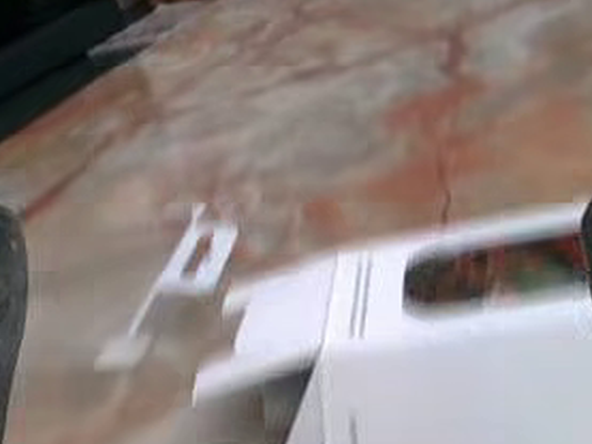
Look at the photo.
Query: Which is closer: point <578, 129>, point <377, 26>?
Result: Between point <578, 129> and point <377, 26>, the one that comes first in depth is point <578, 129>.
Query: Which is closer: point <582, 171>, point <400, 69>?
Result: Between point <582, 171> and point <400, 69>, the one that comes first in depth is point <582, 171>.
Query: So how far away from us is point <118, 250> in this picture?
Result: In this image, the depth of point <118, 250> is roughly 18.1 inches.
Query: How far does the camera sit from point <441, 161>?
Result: The range from the camera to point <441, 161> is 17.8 inches.
